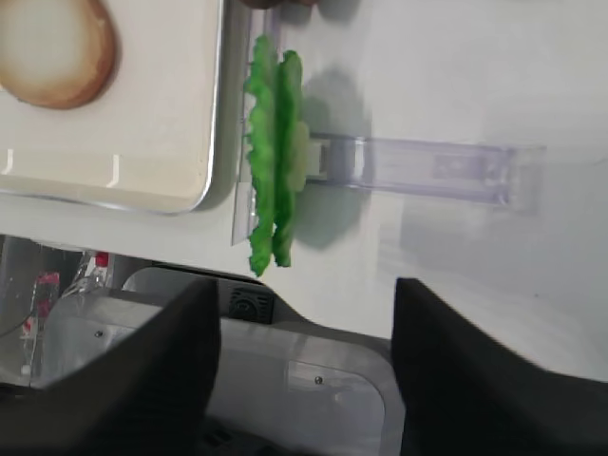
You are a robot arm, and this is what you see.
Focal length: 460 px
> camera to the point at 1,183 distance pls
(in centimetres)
Roughly 34.6 centimetres.
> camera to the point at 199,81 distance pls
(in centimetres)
Roughly 31.8 centimetres.
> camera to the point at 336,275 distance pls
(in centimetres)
Roughly 30.9 centimetres.
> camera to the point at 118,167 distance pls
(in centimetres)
Roughly 33.6 centimetres.
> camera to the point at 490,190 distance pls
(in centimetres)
Roughly 28.3 centimetres.
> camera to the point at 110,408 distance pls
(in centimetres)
Roughly 6.3 centimetres.
